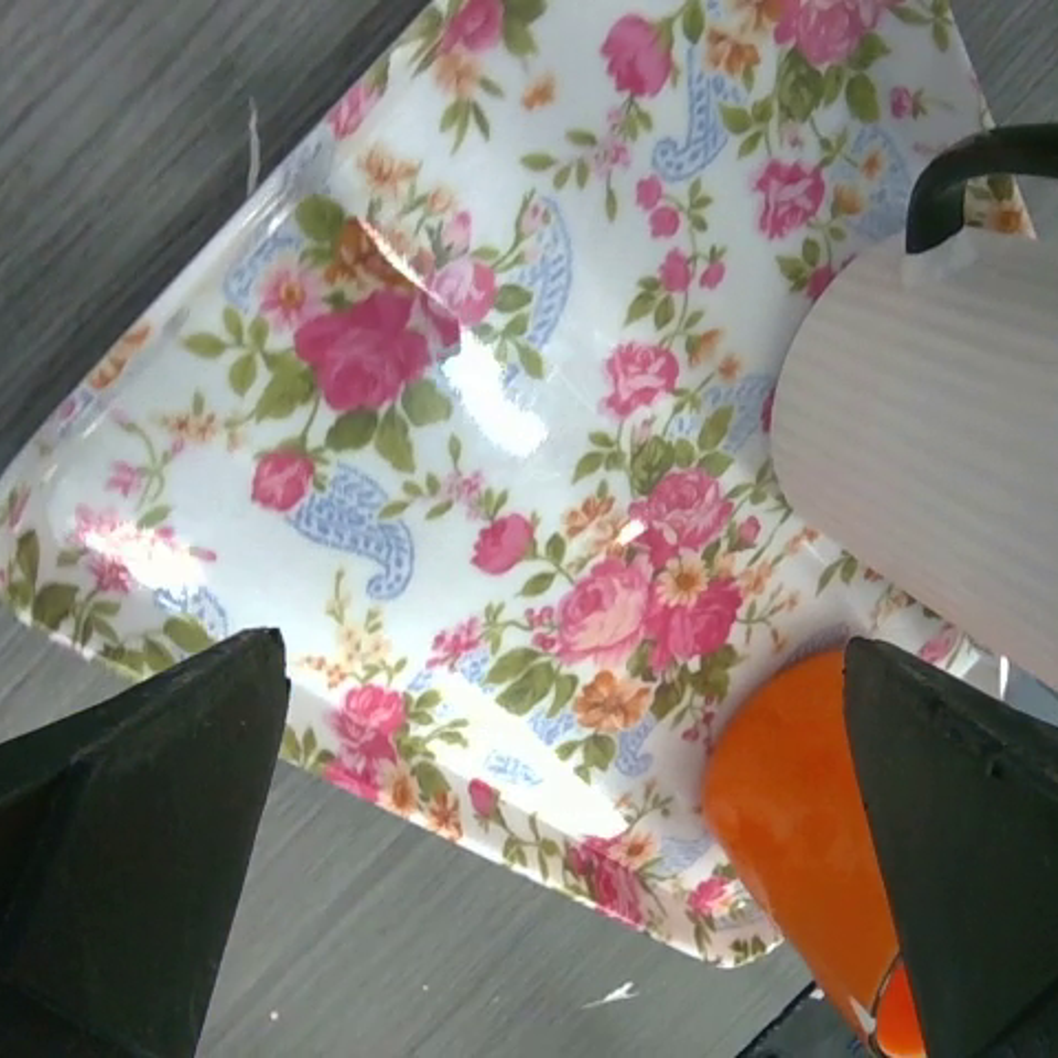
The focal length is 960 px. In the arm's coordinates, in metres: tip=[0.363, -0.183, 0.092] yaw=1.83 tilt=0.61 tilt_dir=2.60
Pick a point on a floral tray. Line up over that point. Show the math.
Floral tray: pixel (404, 450)
Spot straight below the gripper: (417, 487)
Error right in the picture ≈ -0.002 m
Error up in the picture ≈ 0.009 m
Picture right, in the arm's axes = (cos(yaw), sin(yaw)) = (cos(1.83), sin(1.83)) = (-0.256, 0.967)
Picture up, in the arm's axes = (-sin(yaw), cos(yaw)) = (-0.967, -0.256)
Move = error right × picture right + error up × picture up = -0.002 × (-0.256, 0.967) + 0.009 × (-0.967, -0.256) = (-0.008, -0.004) m
New position = tip + move = (0.363, -0.183) + (-0.008, -0.004) = (0.355, -0.187) m
Distance to move = √((-0.008)² + (-0.004)²) = 0.009 m
Lined up to begin with (within 0.02 m)? 0.009 < 0.02, so yes
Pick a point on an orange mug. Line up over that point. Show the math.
Orange mug: pixel (787, 821)
Spot straight below the gripper: (417, 487)
Error right in the picture ≈ 0.086 m
Error up in the picture ≈ -0.104 m
Picture right, in the arm's axes = (cos(yaw), sin(yaw)) = (cos(1.83), sin(1.83)) = (-0.256, 0.967)
Picture up, in the arm's axes = (-sin(yaw), cos(yaw)) = (-0.967, -0.256)
Move = error right × picture right + error up × picture up = 0.086 × (-0.256, 0.967) + (-0.104) × (-0.967, -0.256) = (0.079, 0.110) m
New position = tip + move = (0.363, -0.183) + (0.079, 0.110) = (0.442, -0.073) m
Distance to move = √(0.079² + 0.110²) = 0.135 m
Lined up to begin with (within 0.02 m)? 0.135 ≥ 0.02, so no
